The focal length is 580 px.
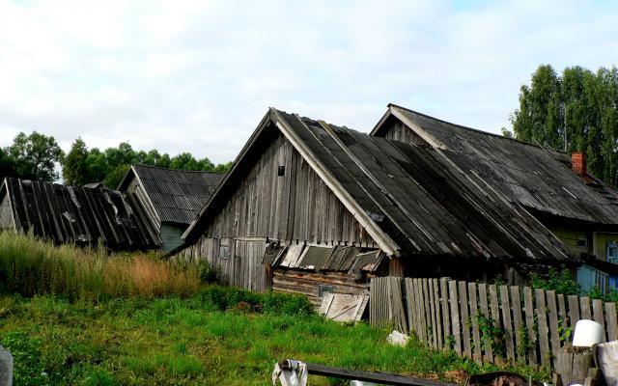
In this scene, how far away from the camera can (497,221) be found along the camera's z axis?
52.4ft

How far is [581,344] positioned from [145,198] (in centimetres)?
3041

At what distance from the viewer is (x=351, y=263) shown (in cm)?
1344

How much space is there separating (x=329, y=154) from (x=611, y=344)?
34.1 ft

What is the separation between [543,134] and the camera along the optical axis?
149 feet

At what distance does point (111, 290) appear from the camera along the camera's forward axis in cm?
1341

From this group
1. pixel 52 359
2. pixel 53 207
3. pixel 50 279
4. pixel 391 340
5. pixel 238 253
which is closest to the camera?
pixel 52 359

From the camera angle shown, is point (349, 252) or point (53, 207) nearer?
point (349, 252)

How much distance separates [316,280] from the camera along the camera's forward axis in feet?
48.0

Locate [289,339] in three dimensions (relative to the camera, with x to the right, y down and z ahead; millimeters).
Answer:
(-326, 2410, 9578)

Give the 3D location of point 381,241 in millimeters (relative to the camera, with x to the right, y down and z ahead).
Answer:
(1550, 1037, 12359)

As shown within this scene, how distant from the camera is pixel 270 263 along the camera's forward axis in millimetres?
15945

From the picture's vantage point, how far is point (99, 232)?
28844 millimetres

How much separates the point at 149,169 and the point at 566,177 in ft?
78.8

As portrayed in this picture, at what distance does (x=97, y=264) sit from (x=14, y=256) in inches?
71.1

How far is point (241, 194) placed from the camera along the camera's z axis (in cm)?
1778

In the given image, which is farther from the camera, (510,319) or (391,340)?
(391,340)

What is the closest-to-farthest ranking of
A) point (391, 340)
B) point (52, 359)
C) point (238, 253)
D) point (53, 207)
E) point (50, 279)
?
1. point (52, 359)
2. point (391, 340)
3. point (50, 279)
4. point (238, 253)
5. point (53, 207)

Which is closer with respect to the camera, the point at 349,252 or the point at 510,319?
the point at 510,319

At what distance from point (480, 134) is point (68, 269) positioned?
1880cm

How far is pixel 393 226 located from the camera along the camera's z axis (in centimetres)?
1277

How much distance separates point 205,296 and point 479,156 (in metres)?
12.5

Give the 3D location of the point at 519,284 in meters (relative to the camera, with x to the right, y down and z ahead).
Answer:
(5.26, 2.27, 14.49)
